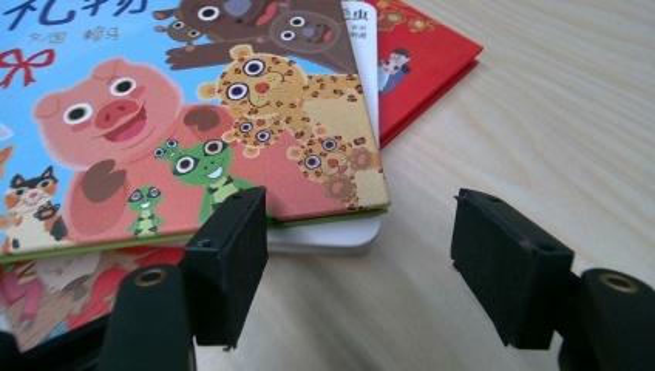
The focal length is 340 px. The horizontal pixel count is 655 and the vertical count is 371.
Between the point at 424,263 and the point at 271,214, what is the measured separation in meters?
0.062

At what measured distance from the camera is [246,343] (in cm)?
11.7

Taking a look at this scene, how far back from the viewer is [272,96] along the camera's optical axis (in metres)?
0.137

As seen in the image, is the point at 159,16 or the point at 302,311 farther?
the point at 159,16

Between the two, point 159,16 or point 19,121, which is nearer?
point 19,121

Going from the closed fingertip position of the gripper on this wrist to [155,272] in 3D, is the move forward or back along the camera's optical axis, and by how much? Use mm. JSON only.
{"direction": "back", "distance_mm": 49}

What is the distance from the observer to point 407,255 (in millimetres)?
129

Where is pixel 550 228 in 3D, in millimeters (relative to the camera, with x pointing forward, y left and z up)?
(132, -89, -17)

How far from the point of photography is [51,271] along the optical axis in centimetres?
12.1

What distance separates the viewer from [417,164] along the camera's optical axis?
14.8 centimetres

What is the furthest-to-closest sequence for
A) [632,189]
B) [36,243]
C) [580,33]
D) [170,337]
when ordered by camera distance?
[580,33] > [632,189] > [36,243] > [170,337]

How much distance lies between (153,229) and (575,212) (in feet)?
0.514

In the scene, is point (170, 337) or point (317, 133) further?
point (317, 133)

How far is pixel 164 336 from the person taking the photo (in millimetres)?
49

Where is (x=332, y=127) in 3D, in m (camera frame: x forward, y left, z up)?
(0.128, -0.002, 0.022)

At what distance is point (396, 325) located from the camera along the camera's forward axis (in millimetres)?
118

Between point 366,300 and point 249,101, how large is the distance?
90mm

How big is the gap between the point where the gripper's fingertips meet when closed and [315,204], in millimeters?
13

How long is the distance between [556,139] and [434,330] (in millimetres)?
104

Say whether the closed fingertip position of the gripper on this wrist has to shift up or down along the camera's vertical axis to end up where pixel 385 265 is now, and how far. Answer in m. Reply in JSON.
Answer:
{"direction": "down", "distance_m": 0.024}

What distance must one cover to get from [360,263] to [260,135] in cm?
6.1

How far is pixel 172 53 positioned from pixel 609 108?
0.202m

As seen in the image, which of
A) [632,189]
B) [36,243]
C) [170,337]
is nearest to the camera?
[170,337]

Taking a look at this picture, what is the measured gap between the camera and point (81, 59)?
0.142 meters

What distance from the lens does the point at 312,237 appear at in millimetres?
113

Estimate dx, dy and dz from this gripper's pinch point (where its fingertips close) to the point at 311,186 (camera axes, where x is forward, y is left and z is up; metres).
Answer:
(0.000, 0.014, 0.006)

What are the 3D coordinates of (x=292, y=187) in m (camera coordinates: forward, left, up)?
(0.106, 0.011, -0.001)
